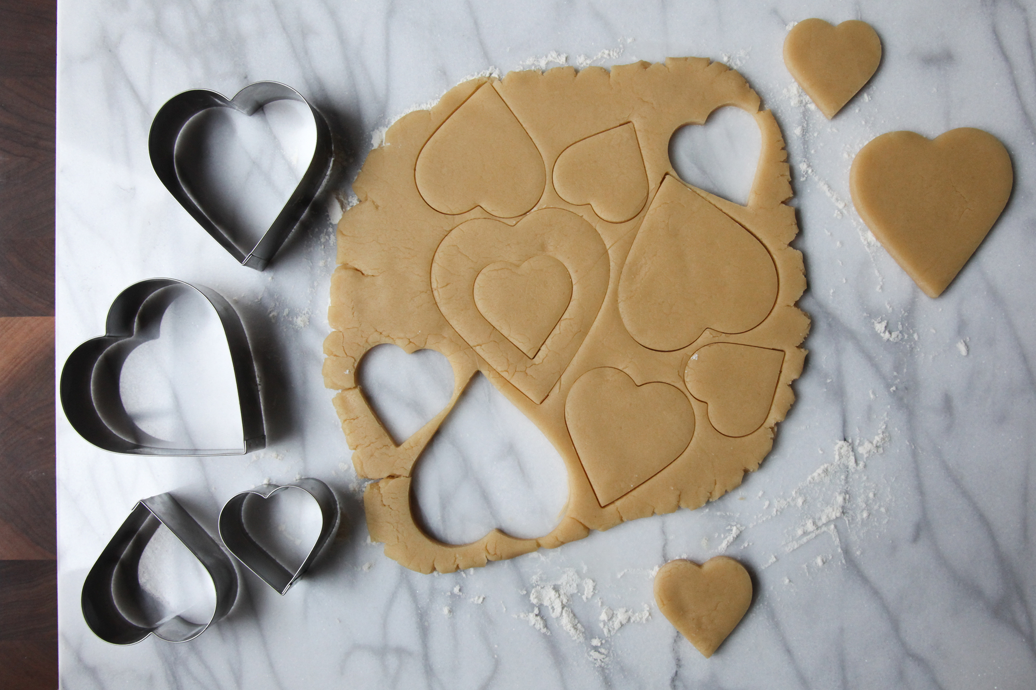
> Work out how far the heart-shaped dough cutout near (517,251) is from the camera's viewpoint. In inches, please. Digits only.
13.7
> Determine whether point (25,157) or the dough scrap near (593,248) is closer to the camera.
dough scrap near (593,248)
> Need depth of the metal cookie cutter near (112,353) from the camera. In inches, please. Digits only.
14.3
